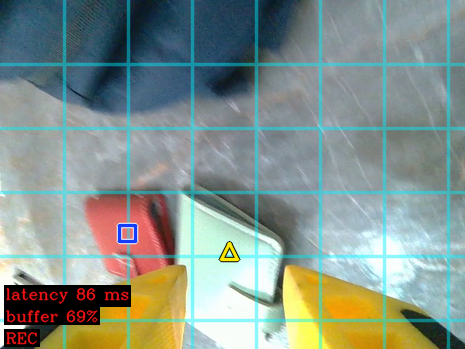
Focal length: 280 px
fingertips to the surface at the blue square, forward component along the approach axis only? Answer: 114 mm
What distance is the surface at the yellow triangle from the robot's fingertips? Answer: 72 mm
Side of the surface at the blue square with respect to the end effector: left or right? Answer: left
